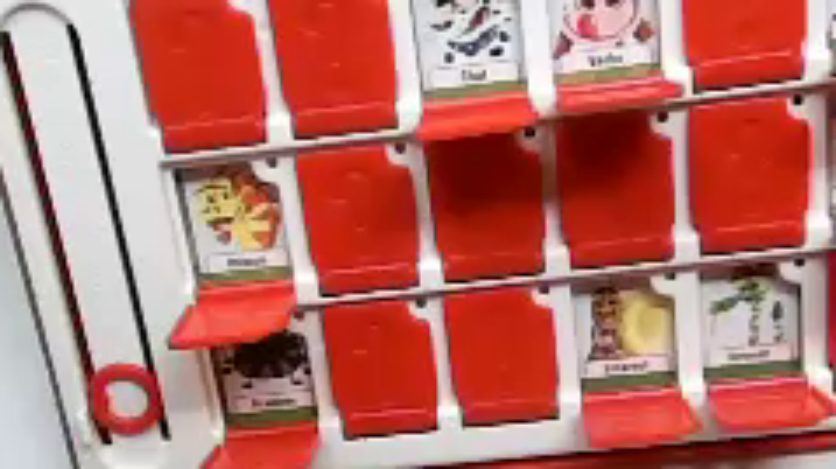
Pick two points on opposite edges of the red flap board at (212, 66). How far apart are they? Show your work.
Physical span ≈ 2.7 cm
Edge pixels: (146, 77), (257, 59)
Apparent span = √((257 - 146)² + (77 - 59)²) = 112 px
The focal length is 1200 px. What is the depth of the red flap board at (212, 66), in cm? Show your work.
Depth = focal length × physical span / apparent span = 1200 × 2.7 / 112 = 28.9 cm
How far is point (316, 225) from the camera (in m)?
0.30
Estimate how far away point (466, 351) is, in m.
0.31
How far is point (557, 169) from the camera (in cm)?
29.0
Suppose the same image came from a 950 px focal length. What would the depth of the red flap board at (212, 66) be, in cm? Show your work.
Depth = focal length × physical span / apparent span = 950 × 2.7 / 112 = 22.9 cm
